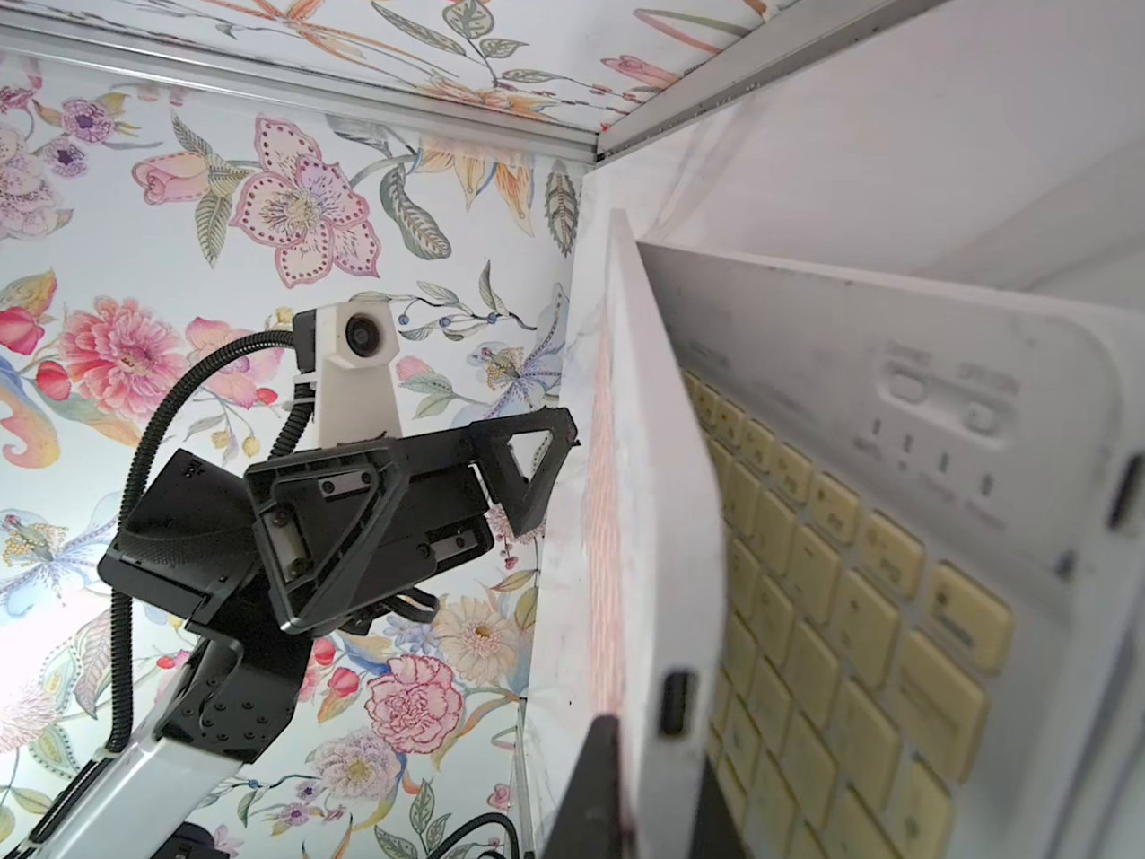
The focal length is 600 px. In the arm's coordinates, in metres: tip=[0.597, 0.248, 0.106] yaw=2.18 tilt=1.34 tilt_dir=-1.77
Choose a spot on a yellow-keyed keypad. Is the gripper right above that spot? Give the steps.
Yellow-keyed keypad: pixel (851, 631)
Spot straight below the gripper: (854, 743)
Gap right in the picture ≈ 0.003 m
Gap up in the picture ≈ 0.017 m
Picture right, in the arm's axes = (cos(yaw), sin(yaw)) = (cos(2.18), sin(2.18)) = (-0.572, 0.820)
Picture up, in the arm's axes = (-sin(yaw), cos(yaw)) = (-0.820, -0.572)
Move = gap right × picture right + gap up × picture up = 0.003 × (-0.572, 0.820) + 0.017 × (-0.820, -0.572) = (-0.016, -0.007) m
New position = tip + move = (0.597, 0.248) + (-0.016, -0.007) = (0.581, 0.241) m
Distance to move = √((-0.016)² + (-0.007)²) = 0.017 m
Lined up (within 0.02 m)? 0.017 < 0.02, so yes
